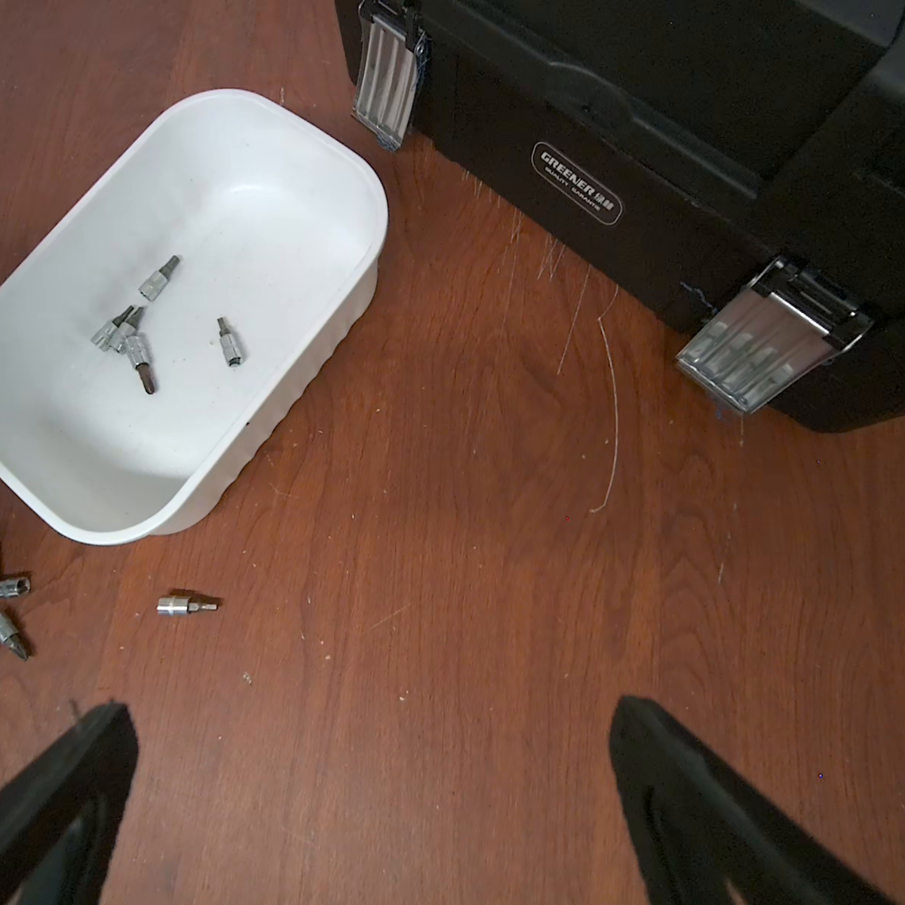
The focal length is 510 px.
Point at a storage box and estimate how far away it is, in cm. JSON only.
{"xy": [239, 194], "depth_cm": 36.0}
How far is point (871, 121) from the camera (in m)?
0.16
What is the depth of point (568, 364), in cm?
31.0
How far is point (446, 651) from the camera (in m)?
0.28
